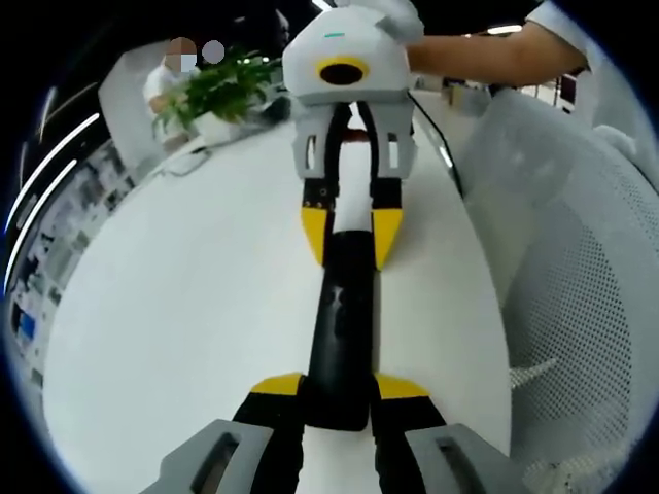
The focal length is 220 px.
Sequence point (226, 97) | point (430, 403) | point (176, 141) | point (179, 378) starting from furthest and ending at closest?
point (176, 141)
point (226, 97)
point (179, 378)
point (430, 403)

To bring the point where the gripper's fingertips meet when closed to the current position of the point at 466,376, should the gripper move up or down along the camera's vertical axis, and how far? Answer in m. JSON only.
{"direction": "down", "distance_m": 0.023}

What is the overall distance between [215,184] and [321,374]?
38.3cm

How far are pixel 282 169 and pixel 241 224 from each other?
5.51 inches

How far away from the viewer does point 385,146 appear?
0.449ft

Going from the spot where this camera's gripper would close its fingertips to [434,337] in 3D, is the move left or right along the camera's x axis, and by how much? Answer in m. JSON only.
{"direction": "right", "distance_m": 0.066}

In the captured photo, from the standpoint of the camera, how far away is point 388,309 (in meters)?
0.153

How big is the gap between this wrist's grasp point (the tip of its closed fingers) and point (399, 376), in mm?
44

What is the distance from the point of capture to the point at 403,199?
23.2 cm

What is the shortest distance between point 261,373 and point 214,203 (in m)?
0.275

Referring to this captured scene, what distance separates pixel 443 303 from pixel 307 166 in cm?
14.5

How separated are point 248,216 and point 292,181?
0.084 m

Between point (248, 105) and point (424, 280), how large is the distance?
25.99 inches

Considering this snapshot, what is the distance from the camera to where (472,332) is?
131mm

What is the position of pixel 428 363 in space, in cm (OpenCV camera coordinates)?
(5.7, 6.5, 12.4)

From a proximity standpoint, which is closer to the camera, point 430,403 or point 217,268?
point 430,403

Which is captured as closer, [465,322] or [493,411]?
[493,411]

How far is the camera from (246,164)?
1.233 ft

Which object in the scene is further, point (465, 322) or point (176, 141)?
point (176, 141)

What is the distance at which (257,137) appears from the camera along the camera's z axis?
50.8cm

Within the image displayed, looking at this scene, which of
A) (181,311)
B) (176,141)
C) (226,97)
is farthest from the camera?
(176,141)

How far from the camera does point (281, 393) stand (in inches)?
3.00

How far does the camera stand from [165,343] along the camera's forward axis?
0.490 ft

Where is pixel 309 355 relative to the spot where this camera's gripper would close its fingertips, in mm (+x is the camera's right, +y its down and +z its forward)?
(-19, 11, 14)

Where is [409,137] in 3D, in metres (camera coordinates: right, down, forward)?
(0.049, -0.092, 0.132)

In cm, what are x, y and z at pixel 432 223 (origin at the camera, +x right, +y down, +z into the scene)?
(9.2, -4.1, 20.2)

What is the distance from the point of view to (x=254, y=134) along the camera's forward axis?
542 millimetres
